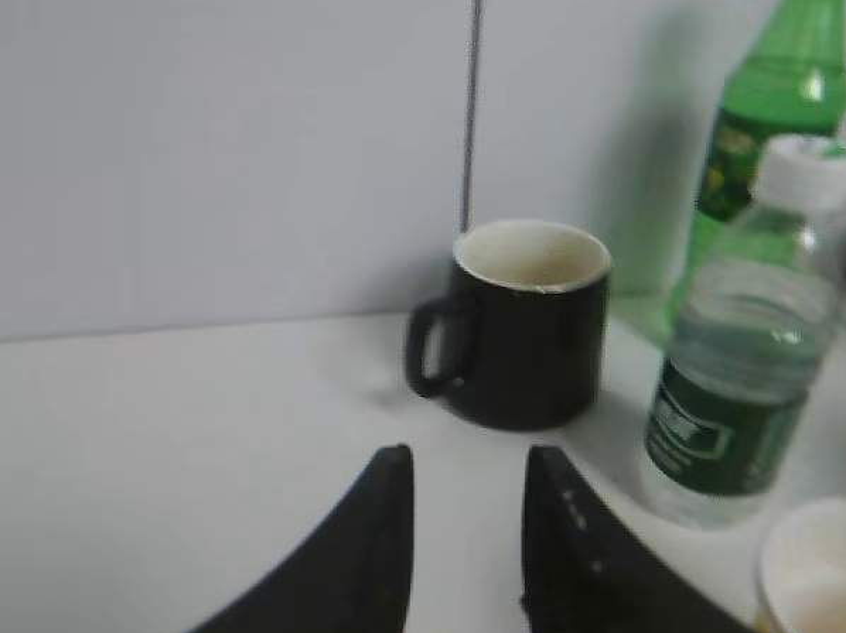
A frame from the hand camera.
**How far is the black mug at x=524, y=328 in front of your fingers, counting only the gripper's forward direction? (Unit: inches)**
8.1

**How far sideways must you move the gripper to be aligned with the black mug at x=524, y=328? (Unit: inches) Positive means right.**
1.2

